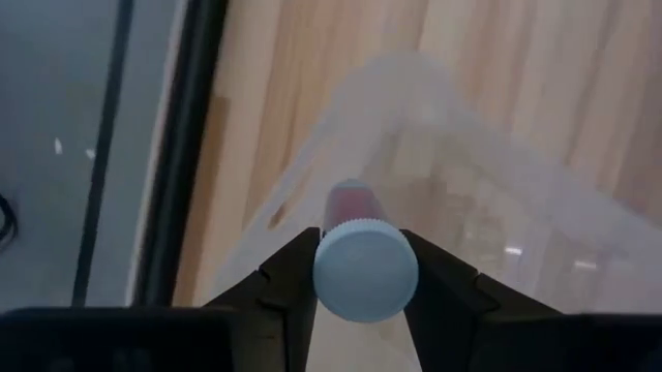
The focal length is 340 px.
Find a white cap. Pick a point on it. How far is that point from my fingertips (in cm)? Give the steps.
Where the fingertips would meet: at (364, 247), depth ≈ 11.0 cm
White cap: at (330, 281), depth ≈ 8.1 cm
Forward = object depth − fingertip depth = 8.1 − 11.0 = -2.9 cm
Right of the fingertips ≈ -1.1 cm
Down from the fingertips ≈ 0.3 cm
Straight-line distance = √(forward² + right² + down²) = √((-2.9)² + (-1.1)² + 0.3²) = 3.1 cm
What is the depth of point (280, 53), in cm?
20.6
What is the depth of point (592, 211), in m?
0.172
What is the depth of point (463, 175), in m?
0.186
